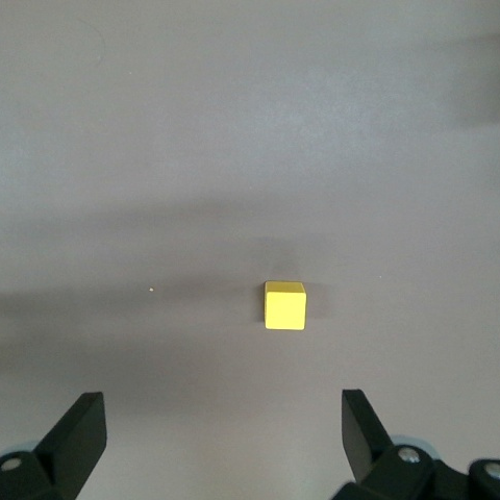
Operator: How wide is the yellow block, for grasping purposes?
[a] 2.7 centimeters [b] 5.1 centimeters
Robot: [b] 5.1 centimeters
